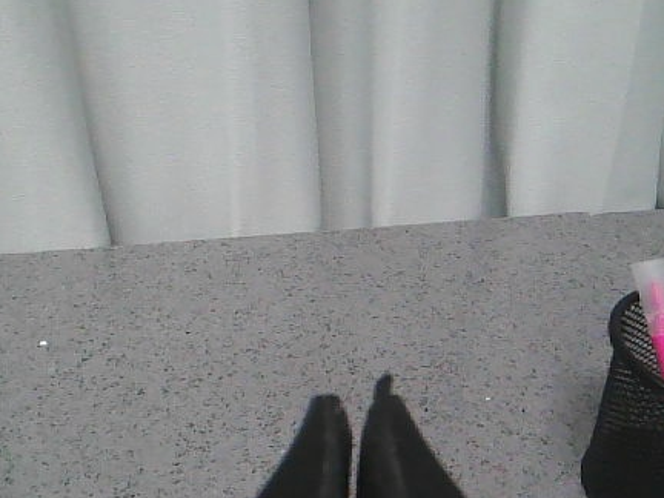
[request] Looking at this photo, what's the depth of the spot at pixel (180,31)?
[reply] 50.7 centimeters.
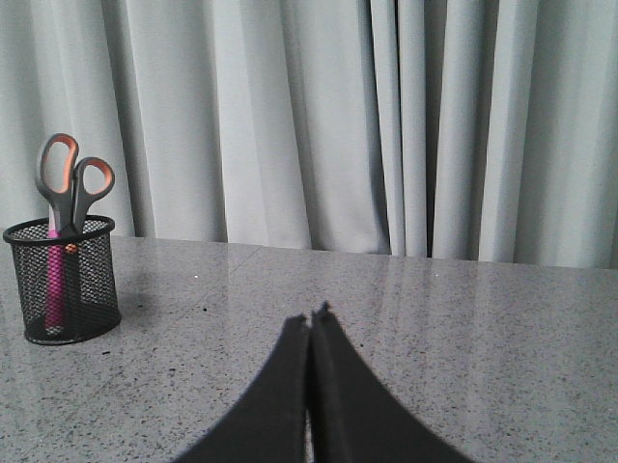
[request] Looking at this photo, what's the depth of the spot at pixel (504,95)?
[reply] 59.4 centimeters.
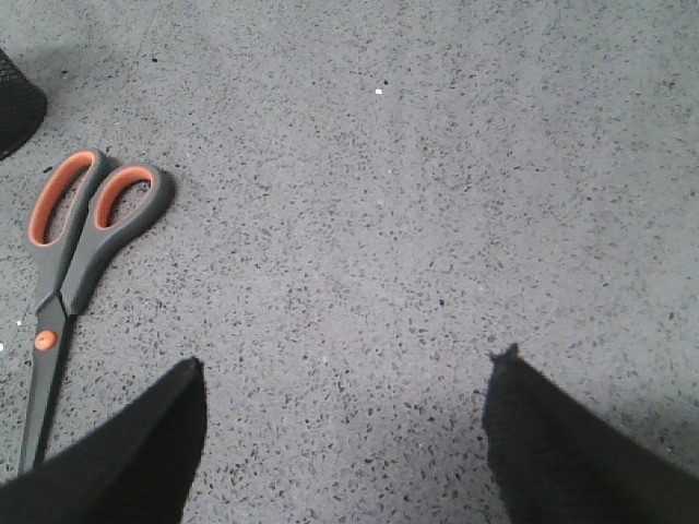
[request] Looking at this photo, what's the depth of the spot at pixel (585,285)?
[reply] 24.1 centimeters.
